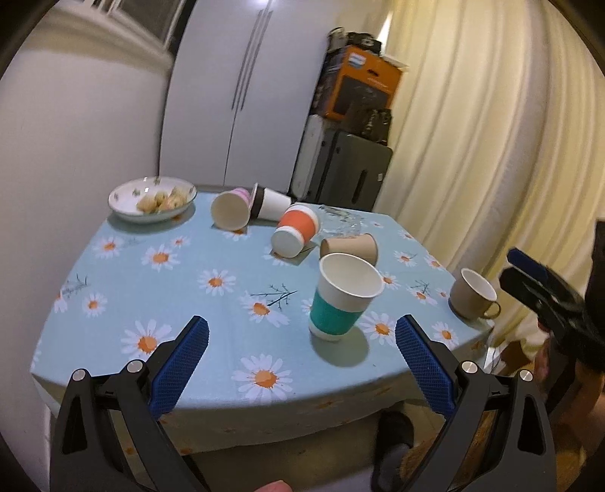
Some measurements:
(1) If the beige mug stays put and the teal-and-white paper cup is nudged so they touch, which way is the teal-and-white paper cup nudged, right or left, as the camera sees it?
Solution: right
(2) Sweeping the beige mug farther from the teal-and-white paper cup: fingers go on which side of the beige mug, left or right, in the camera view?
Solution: left
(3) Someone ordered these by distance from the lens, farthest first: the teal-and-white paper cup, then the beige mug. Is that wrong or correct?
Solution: wrong
